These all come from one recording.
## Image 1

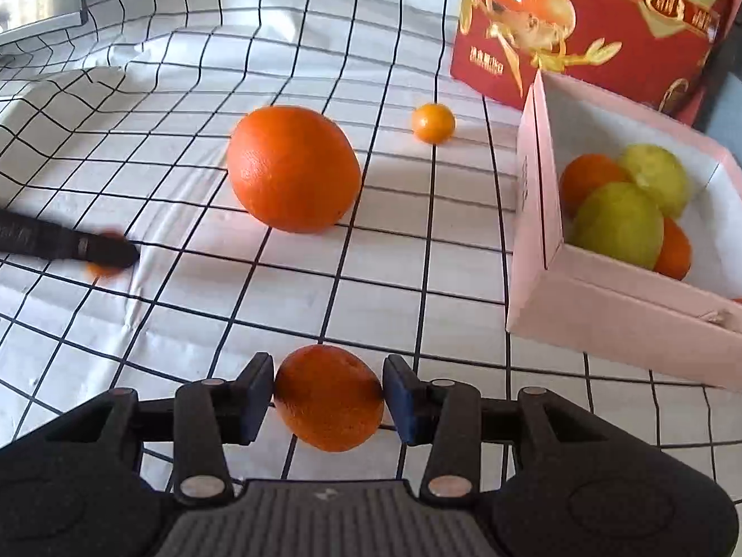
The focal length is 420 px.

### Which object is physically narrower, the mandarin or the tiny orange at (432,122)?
tiny orange

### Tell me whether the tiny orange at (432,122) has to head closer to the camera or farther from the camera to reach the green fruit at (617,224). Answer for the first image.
closer

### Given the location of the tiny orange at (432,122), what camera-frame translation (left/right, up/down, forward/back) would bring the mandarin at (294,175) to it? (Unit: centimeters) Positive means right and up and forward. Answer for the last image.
9.5, 6.0, 8.6

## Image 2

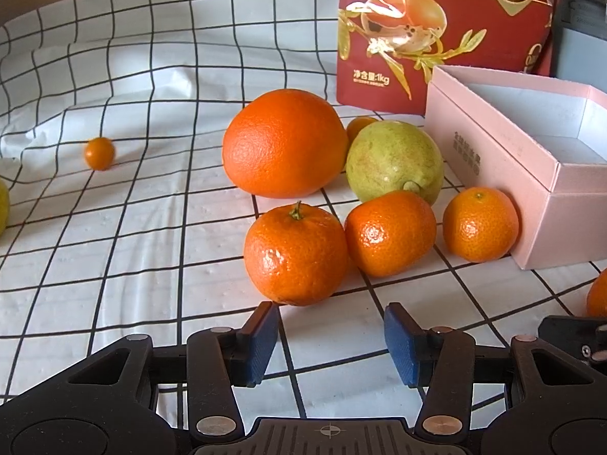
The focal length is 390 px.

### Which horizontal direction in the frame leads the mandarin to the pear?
right

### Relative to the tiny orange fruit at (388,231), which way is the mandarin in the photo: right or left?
left

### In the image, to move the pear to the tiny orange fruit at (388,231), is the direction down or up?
down

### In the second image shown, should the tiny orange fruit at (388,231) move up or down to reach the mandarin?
up

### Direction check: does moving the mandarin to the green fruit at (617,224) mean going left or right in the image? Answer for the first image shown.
right

